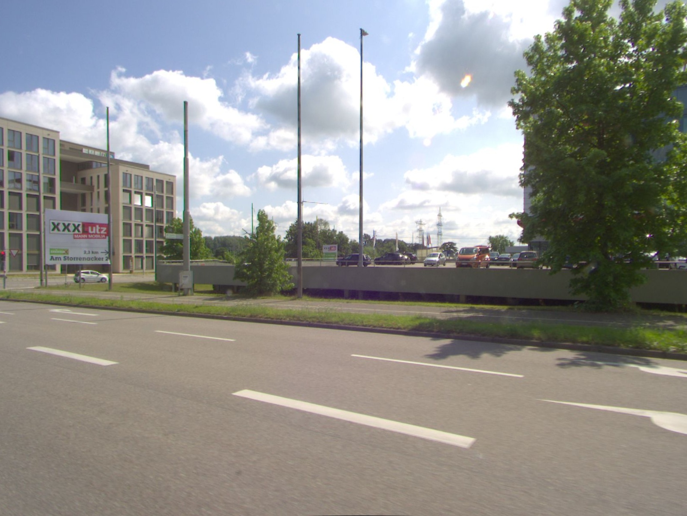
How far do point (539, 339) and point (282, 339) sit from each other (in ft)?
18.0

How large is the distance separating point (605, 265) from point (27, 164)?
95.3 meters

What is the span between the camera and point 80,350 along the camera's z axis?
8.23 meters

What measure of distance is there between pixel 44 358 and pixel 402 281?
16772mm

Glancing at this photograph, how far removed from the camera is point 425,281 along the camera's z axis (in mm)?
21310

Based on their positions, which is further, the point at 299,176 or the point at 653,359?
the point at 299,176

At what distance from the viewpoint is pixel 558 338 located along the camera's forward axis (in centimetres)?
838

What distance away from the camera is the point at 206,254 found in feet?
175

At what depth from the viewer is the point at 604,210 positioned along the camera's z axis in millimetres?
12025

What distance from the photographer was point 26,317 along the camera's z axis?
14.5 meters

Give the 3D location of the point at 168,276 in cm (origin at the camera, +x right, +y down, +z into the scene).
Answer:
(-1317, 134, 3240)

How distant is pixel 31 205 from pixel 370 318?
297 feet

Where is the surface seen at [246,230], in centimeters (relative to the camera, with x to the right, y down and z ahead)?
(-486, -130, 2136)

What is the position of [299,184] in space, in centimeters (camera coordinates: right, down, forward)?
(-192, -312, 1882)

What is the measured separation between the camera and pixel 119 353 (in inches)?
312

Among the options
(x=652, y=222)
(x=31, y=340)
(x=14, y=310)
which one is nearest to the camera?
(x=31, y=340)

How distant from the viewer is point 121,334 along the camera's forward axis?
10.3 meters

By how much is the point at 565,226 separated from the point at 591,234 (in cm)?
147

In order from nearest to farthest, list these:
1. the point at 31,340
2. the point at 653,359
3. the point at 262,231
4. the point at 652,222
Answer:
the point at 653,359 → the point at 31,340 → the point at 652,222 → the point at 262,231

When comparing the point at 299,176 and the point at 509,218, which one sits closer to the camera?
the point at 509,218

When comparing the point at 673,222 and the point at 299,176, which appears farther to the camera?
the point at 299,176

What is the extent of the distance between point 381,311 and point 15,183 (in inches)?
3522

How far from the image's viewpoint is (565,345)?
26.6 ft
